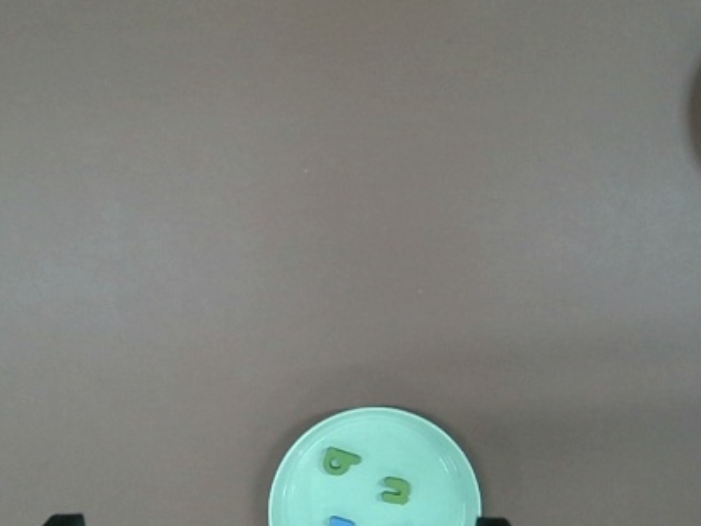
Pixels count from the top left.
**Question:** depth from camera for the spot at pixel 669,452
Options: 131.2 cm | 65.1 cm | 264.3 cm | 32.3 cm
**Answer:** 65.1 cm

**Question:** is the spot at pixel 698,56 closer than 200 cm to the camera
Options: Yes | No
**Answer:** Yes

**Question:** how far apart the spot at pixel 2,506 and the spot at pixel 635,99
Options: 73.8 cm | 103.9 cm
**Answer:** 73.8 cm

**Question:** What is the depth value of the spot at pixel 56,48?
Options: 63.6 cm | 37.5 cm | 107.9 cm | 183.1 cm
**Answer:** 63.6 cm

**Question:** Depth to the spot at pixel 635,99, please.
Options: 67.1 cm | 143.2 cm | 31.4 cm | 305.8 cm
**Answer:** 67.1 cm

**Question:** What is the direct line distance between the spot at pixel 669,452 and the spot at pixel 56,48?
Options: 71.9 cm | 23.6 cm | 41.2 cm
**Answer:** 71.9 cm

**Question:** depth from camera for the spot at pixel 2,506
Options: 60.8 cm | 102.0 cm
**Answer:** 60.8 cm

**Question:** Need depth of the spot at pixel 671,340 from the camera.
Options: 65.8 cm | 31.9 cm
**Answer:** 65.8 cm

